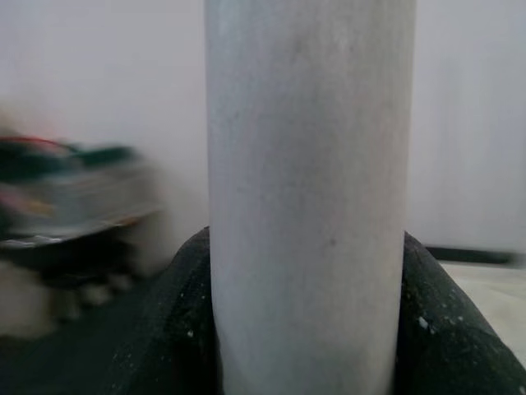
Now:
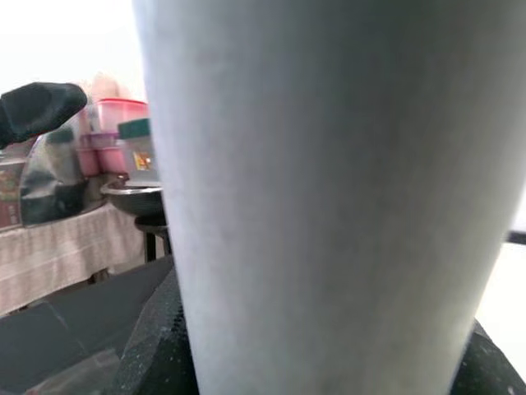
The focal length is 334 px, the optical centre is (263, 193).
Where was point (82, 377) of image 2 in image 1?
out of view
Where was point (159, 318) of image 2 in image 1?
on the gripper
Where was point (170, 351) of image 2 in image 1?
on the gripper
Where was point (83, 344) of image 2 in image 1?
out of view
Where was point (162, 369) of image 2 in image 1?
on the gripper
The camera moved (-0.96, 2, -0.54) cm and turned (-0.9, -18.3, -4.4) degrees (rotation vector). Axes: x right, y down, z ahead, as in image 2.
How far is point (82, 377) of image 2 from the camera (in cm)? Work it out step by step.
In image 1: out of view, so can't triangulate
Depth ≈ 39.1 cm
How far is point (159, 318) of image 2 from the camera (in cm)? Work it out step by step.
In image 1: it moves with the camera, so can't triangulate
Depth ≈ 7.3 cm
